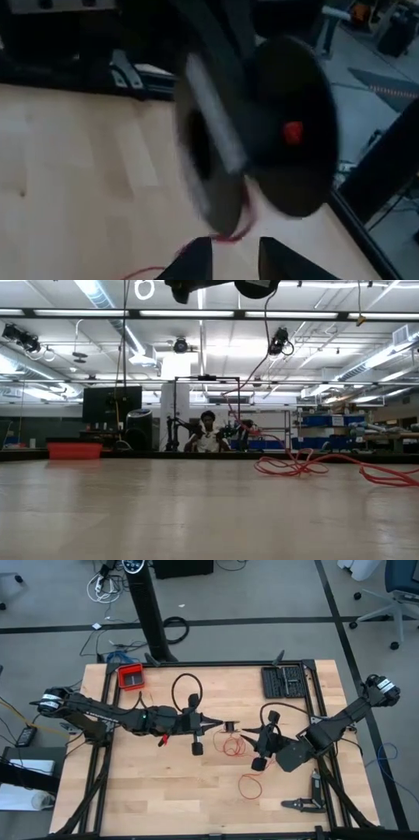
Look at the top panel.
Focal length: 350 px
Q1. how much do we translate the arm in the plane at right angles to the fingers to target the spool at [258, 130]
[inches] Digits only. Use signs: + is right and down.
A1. (0.4, -1.2)

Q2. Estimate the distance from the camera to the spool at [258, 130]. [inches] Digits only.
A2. 5.1

